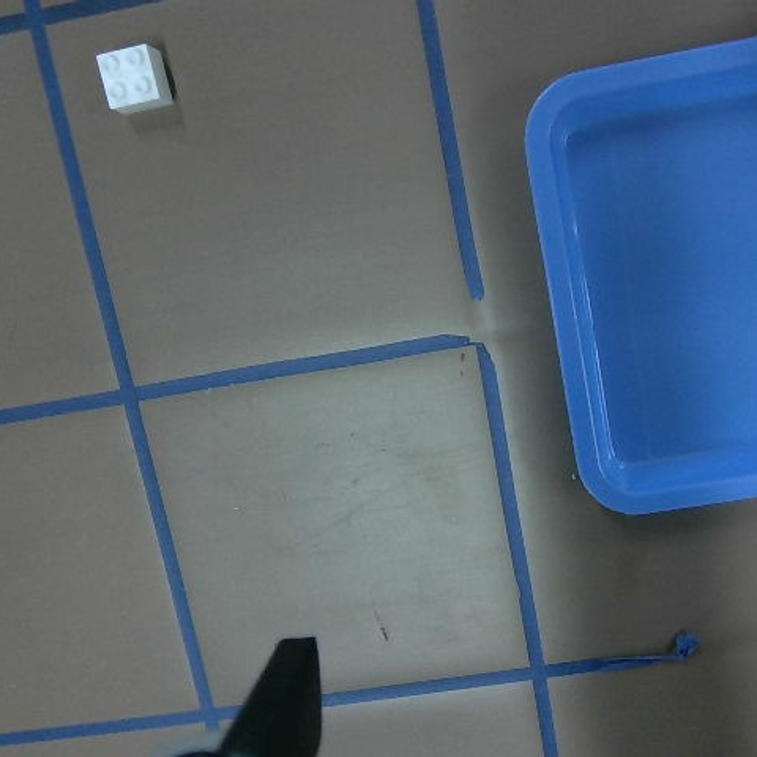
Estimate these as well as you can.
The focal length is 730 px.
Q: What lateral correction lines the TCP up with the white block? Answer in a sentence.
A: Measured sideways from the fingers, the position of the white block is 230mm to the left.
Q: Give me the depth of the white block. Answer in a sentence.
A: In camera coordinates, the white block has a depth of 441mm.
